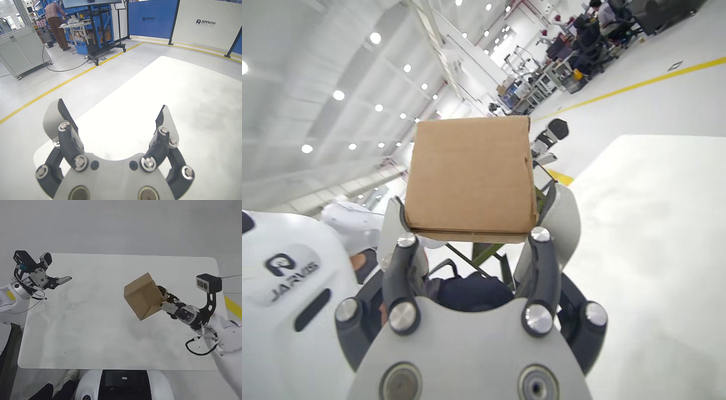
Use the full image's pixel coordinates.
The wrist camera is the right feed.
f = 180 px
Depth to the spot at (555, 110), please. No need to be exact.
360 centimetres
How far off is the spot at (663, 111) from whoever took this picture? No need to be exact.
128 centimetres
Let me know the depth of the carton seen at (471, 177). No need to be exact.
11 centimetres
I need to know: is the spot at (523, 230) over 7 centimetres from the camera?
Yes
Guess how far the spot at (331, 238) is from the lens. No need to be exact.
33 centimetres
